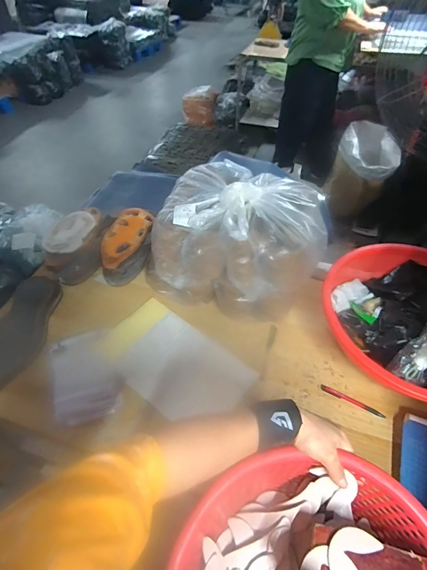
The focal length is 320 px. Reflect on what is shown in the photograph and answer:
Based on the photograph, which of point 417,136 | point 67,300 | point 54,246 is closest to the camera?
point 54,246

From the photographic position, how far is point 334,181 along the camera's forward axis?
230.3cm

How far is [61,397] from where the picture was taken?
0.66 m

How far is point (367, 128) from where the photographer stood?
2151 millimetres

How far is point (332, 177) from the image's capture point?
91.82 inches

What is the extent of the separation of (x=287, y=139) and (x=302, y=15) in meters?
0.73

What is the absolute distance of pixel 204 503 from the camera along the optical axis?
0.35 metres

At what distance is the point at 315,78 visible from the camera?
2040 millimetres

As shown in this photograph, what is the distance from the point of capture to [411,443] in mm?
616

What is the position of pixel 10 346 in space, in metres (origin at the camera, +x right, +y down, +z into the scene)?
(-0.478, 0.144, 0.743)

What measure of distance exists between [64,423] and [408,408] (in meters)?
0.73

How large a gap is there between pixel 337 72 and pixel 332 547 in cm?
249.2

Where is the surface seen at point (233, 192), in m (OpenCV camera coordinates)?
(0.046, -0.211, 0.718)

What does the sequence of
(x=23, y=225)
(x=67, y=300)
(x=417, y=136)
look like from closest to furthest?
(x=67, y=300) → (x=23, y=225) → (x=417, y=136)

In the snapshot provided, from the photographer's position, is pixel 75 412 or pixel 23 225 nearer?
pixel 75 412

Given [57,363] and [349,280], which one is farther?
[349,280]

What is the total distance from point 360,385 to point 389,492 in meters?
0.35

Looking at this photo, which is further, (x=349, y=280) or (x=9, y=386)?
(x=349, y=280)

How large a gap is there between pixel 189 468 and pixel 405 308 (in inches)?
26.25

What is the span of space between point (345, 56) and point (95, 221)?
6.744ft

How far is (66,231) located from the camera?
838mm

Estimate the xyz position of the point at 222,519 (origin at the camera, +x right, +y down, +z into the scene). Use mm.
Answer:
(11, 306, 413)

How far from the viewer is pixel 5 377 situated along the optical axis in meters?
0.71
